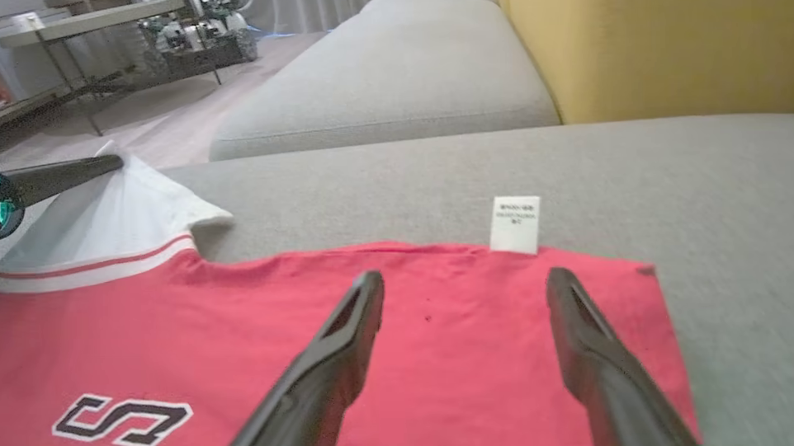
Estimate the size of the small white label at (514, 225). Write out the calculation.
Real size ≈ 3.2 cm
Opposite edges: (512, 252), (517, 196)
Size in the image = √((517 − 512)² + (252 − 196)²) = 56 px
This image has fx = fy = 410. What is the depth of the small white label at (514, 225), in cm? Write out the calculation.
Depth = focal length × real size ÷ size in the image = 410 × 3.2 ÷ 56 = 23.4 cm
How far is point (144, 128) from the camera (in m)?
1.799
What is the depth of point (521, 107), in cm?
59.9
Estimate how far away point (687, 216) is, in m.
0.260
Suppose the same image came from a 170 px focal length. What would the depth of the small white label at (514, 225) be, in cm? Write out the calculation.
Depth = focal length × real size ÷ size in the image = 170 × 3.2 ÷ 56 = 9.7 cm
